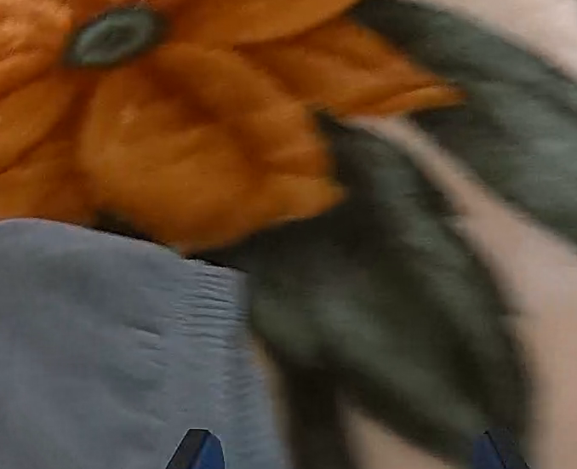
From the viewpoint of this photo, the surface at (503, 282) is 222 mm away.
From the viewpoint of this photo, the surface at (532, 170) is 275 mm away.
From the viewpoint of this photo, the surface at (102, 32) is 370 mm away.
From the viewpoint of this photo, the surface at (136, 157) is 284 mm away.
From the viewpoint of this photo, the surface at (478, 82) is 335 mm away.
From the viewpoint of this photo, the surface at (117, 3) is 384 mm away.
